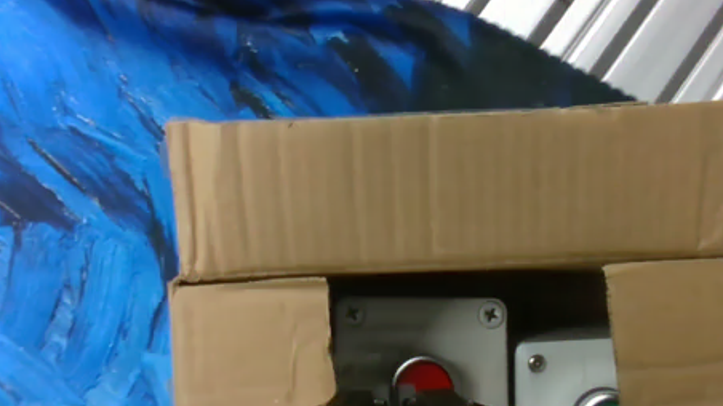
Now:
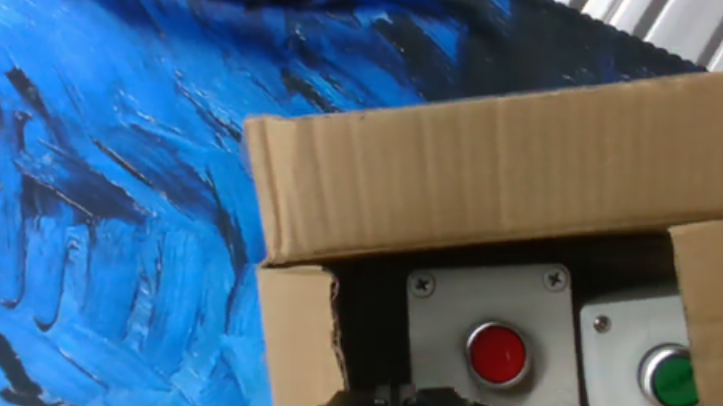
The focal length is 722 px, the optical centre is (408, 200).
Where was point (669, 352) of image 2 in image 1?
[603, 397]
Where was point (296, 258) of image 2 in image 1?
[211, 276]
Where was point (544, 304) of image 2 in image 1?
[478, 340]
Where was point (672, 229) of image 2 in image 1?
[607, 267]
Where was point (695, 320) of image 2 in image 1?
[624, 365]
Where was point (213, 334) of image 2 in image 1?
[135, 351]
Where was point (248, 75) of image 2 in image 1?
[197, 85]
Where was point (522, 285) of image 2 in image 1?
[456, 318]
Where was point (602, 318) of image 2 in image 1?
[537, 358]
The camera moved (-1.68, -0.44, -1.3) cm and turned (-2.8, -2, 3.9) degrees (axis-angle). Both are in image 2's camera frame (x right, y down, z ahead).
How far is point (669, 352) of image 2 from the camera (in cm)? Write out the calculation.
Match in image 1: (603, 397)
Lens distortion: small
With the camera's turn undone = (603, 397) rotated by (2.8, 2, -3.9) degrees = (640, 347)
Parallax in x = 640 − 669 = -29 px
Pixels from centre = 640 − 408 = 232 px
Depth = (focal length × move right − pixels from centre × move ahead) ÷ parallax = (722 × (-1.68) − 232 × (-1.3)) ÷ (-29) = (-1212.96 − (-301.6)) ÷ (-29) = -911.36 ÷ (-29) = 31.4 cm
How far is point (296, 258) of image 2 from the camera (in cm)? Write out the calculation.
Match in image 1: (211, 276)
Lens distortion: small
With the camera's turn undone = (211, 276) rotated by (2.8, 2, -3.9) degrees = (243, 252)
Parallax in x = 243 − 296 = -53 px
Pixels from centre = 243 − 408 = -165 px
Depth = (focal length × move right − pixels from centre × move ahead) ÷ parallax = (722 × (-1.68) − (-165) × (-1.3)) ÷ (-53) = (-1212.96 − 214.5) ÷ (-53) = -1427.46 ÷ (-53) = 26.9 cm
